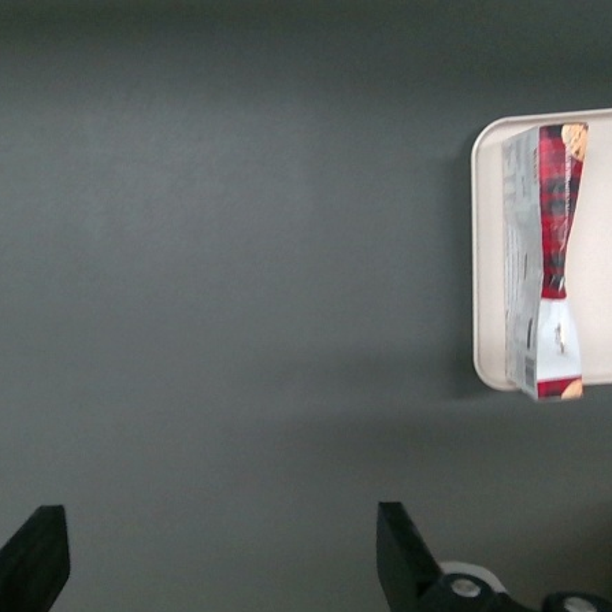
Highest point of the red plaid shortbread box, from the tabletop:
96 mm
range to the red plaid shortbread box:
427 mm
